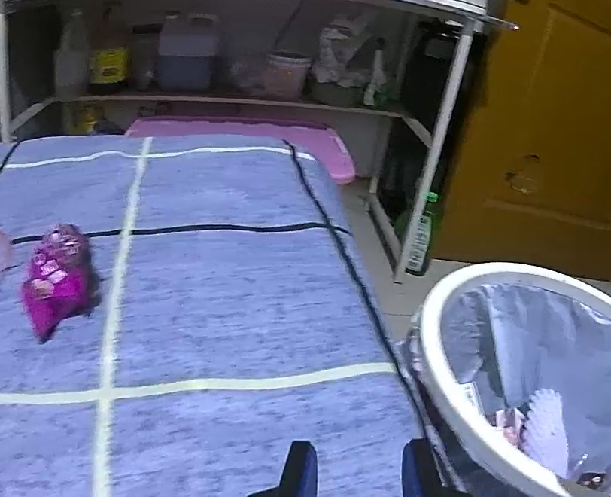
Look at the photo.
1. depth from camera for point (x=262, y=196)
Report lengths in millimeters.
405
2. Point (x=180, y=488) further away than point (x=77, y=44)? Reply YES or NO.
NO
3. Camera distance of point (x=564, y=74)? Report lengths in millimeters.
1051
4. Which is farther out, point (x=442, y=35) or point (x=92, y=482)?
point (x=442, y=35)
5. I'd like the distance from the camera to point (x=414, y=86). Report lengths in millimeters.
1249
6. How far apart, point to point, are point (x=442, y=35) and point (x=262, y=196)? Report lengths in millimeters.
1111
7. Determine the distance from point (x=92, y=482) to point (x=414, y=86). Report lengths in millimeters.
1282
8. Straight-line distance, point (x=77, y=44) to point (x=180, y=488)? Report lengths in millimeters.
1225
